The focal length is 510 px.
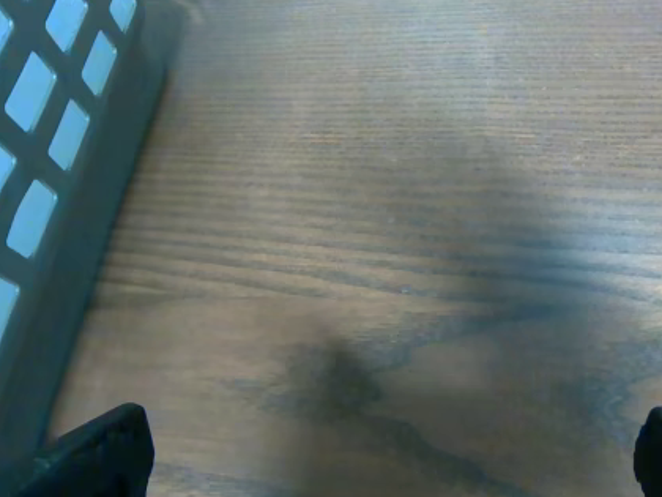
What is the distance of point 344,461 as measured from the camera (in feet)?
0.561

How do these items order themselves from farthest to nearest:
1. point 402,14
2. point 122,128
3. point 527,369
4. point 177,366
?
point 402,14 → point 122,128 → point 177,366 → point 527,369

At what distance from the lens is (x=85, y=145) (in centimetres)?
21.0

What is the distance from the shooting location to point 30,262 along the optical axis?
186 mm

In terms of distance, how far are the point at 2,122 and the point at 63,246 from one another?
0.167 ft

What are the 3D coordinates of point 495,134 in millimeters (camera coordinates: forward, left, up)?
(214, -71, 49)

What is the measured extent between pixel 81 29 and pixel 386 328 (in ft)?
0.523

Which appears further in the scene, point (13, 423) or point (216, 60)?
point (216, 60)

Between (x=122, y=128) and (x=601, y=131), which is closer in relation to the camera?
(x=601, y=131)

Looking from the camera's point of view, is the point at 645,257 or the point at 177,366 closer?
the point at 645,257

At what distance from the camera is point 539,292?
0.589ft

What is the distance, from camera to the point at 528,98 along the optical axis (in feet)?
0.716

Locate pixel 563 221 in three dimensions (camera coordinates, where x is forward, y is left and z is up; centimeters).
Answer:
(18.9, -9.0, 1.0)

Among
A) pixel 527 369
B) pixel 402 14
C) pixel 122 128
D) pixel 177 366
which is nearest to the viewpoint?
pixel 527 369

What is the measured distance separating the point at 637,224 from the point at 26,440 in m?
0.235

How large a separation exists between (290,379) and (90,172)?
0.377ft

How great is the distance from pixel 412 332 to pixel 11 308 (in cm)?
13.4

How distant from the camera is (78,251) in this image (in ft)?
0.694

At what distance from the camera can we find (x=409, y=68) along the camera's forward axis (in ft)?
0.792

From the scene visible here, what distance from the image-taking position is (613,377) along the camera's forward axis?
16.1cm

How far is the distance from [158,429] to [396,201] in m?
0.124

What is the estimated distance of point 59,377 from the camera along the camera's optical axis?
0.206m

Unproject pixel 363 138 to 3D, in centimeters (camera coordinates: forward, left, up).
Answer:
(22.8, -1.5, 4.9)
